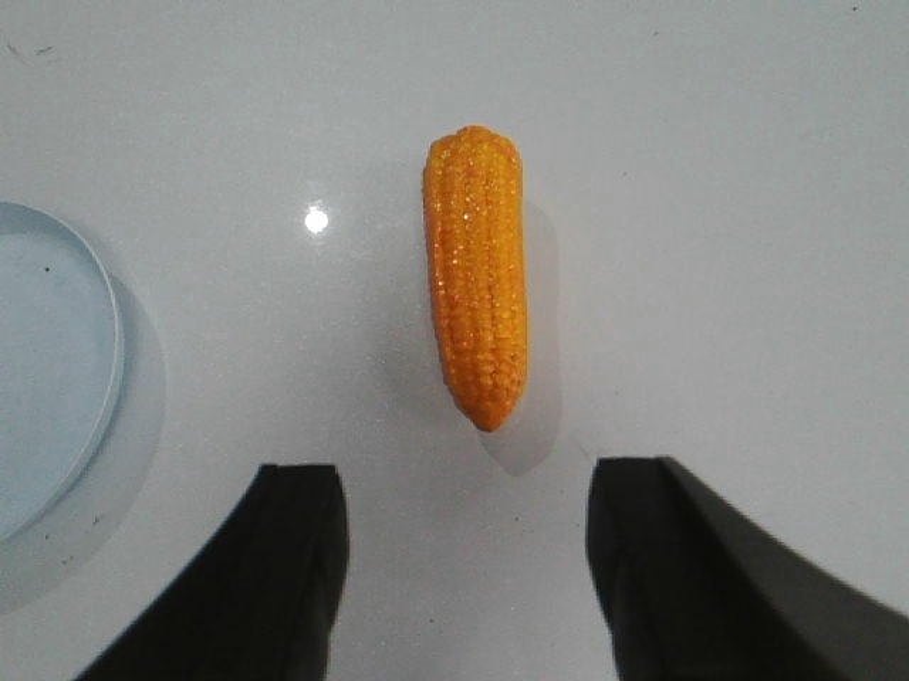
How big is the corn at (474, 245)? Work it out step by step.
Physical span ≈ 13.4 cm
Opposite edges: (470, 126), (481, 428)
Apparent span = √((481 - 470)² + (428 - 126)²) = 302 px
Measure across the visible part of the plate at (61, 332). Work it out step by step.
Physical span ≈ 13.5 cm
Opposite edges: (61, 223), (61, 494)
Apparent span = 494 - 223 = 271 px
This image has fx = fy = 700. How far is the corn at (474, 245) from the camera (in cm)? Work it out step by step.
Distance = focal length × physical span / apparent span = 700 × 13.4 / 302 = 31.1 cm
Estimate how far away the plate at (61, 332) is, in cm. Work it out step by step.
Distance = focal length × physical span / apparent span = 700 × 13.5 / 271 = 34.9 cm
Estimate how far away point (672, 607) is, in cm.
8.2
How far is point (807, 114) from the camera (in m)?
0.341
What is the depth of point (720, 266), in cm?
32.1
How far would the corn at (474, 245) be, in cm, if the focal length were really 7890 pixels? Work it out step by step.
Distance = focal length × physical span / apparent span = 7890 × 13.4 / 302 = 350.1 cm
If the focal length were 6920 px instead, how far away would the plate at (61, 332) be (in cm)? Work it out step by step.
Distance = focal length × physical span / apparent span = 6920 × 13.5 / 271 = 344.7 cm
